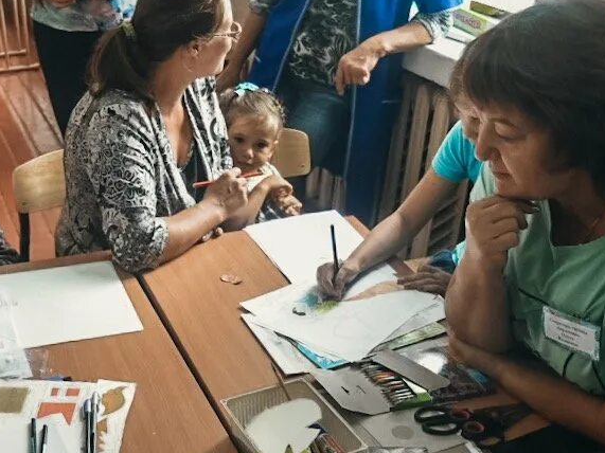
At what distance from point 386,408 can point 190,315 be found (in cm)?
47

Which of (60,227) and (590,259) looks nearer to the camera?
(590,259)

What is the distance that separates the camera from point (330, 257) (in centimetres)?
205

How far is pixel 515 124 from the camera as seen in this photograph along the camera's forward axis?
153 centimetres

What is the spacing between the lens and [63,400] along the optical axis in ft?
4.86

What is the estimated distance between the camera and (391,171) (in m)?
3.47

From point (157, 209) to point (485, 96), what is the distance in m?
0.91

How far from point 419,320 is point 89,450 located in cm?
73

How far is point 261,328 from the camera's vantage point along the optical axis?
176 cm

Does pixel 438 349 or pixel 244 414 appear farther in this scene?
pixel 438 349

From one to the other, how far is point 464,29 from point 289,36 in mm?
587

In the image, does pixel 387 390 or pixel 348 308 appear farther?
pixel 348 308

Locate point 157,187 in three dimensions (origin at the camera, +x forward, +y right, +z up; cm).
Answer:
(216, -35, 9)

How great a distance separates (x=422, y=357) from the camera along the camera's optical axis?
1676mm

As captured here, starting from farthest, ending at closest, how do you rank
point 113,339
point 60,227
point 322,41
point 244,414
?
1. point 322,41
2. point 60,227
3. point 113,339
4. point 244,414

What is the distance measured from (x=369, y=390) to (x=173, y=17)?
3.31 ft

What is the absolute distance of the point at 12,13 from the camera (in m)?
6.49

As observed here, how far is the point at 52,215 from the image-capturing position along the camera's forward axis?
3817mm

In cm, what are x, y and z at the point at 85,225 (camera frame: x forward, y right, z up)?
(219, -53, 0)

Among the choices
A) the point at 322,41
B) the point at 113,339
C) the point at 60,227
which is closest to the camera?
the point at 113,339

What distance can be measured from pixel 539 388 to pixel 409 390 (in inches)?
8.0

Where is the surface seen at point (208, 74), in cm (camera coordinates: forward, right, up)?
(227, -24, 37)

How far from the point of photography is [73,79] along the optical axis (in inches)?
130
